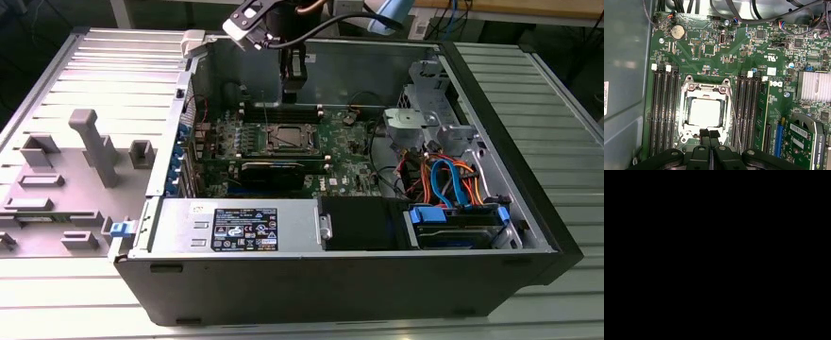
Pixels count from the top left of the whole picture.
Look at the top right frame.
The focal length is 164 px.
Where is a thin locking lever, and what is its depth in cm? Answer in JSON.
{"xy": [734, 112], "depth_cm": 24.3}
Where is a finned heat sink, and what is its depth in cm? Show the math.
Pixel: (814, 85)
Opposite edges: (815, 100), (817, 72)
Apparent span = √((817 - 815)² + (100 - 72)²) = 28 px
True span ≈ 4.1 cm
Depth = focal length · true span / apparent span = 164 · 4.1 / 28 = 24.0 cm
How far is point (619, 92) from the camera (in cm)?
16.9
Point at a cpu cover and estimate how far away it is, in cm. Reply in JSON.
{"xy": [703, 88], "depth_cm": 23.9}
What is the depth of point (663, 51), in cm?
24.5
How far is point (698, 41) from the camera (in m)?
0.245
